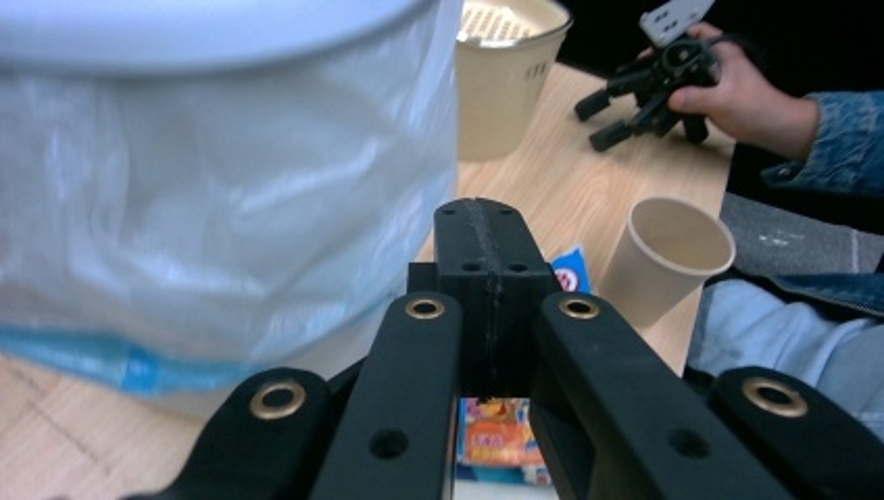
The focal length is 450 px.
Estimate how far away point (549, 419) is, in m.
0.082
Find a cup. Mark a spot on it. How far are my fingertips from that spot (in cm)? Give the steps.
Where the fingertips would meet: pixel (483, 275), depth: about 11.2 cm
Cup: pixel (682, 232), depth: about 32.6 cm
Forward = object depth - fingertip depth = 32.6 - 11.2 = 21.4 cm
Right of the fingertips: about 16.6 cm
Down from the fingertips: about -1.9 cm
Total distance = sqrt(forward^2 + right^2 + down^2) = sqrt(21.4^2 + 16.6^2 + (-1.9)^2) = 27.2 cm
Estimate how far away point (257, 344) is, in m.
0.144
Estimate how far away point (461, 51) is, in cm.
37.5
